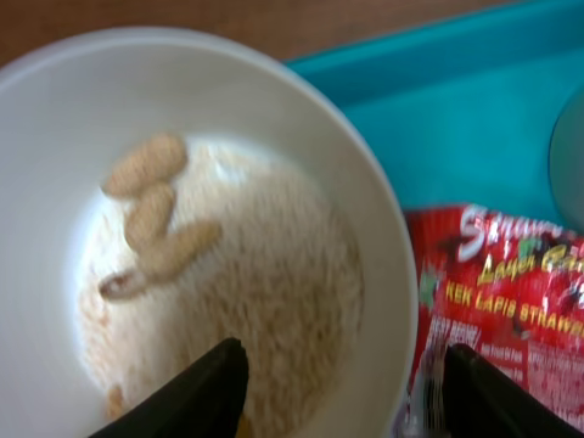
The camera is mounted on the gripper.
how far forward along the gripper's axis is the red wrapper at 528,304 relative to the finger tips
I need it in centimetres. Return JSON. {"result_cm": 2.0}
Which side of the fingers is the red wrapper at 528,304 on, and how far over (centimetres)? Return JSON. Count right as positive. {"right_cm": 5.3}
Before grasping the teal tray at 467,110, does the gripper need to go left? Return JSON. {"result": false}
